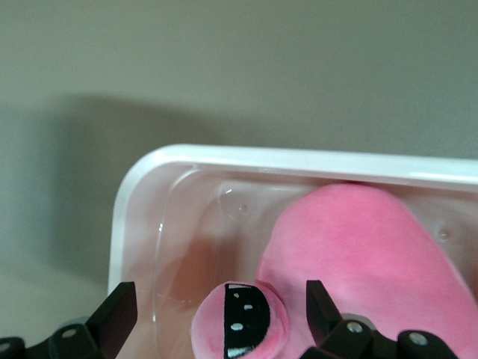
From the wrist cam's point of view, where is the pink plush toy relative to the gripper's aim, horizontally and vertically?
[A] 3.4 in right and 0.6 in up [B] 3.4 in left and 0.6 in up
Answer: [A] 3.4 in right and 0.6 in up
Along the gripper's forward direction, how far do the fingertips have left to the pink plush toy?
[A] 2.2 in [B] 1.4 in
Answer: [B] 1.4 in
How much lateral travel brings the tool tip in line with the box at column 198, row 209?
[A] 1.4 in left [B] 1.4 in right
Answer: [A] 1.4 in left
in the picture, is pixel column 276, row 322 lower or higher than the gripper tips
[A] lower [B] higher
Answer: [A] lower
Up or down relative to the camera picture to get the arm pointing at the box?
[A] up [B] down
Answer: [A] up
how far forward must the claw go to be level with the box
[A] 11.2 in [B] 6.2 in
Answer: [B] 6.2 in
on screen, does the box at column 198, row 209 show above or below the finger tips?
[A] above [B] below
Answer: [A] above
